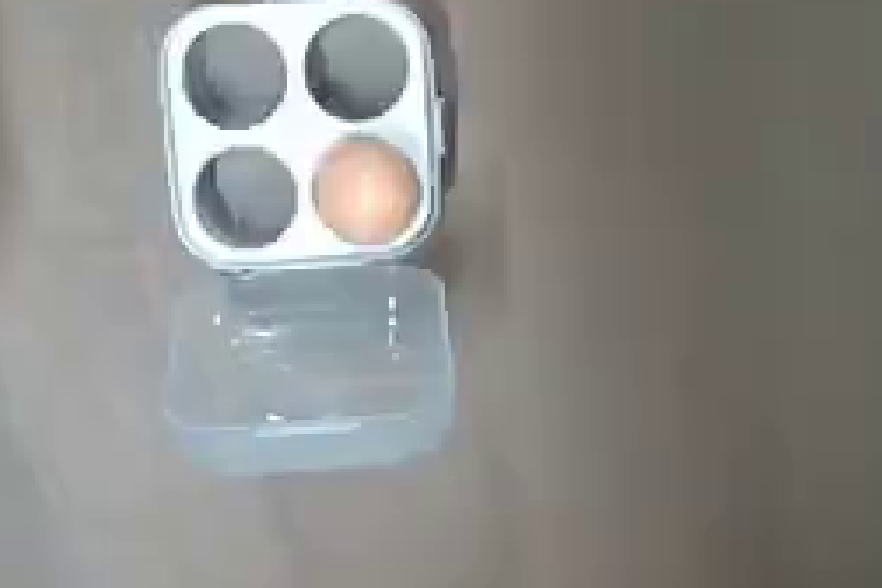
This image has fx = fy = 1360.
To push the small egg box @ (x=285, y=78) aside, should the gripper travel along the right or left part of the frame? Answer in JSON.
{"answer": "left"}
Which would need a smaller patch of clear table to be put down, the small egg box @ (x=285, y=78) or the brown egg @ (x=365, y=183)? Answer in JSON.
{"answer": "the brown egg"}
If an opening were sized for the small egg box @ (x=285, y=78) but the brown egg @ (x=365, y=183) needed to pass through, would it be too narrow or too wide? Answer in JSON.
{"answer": "too wide"}
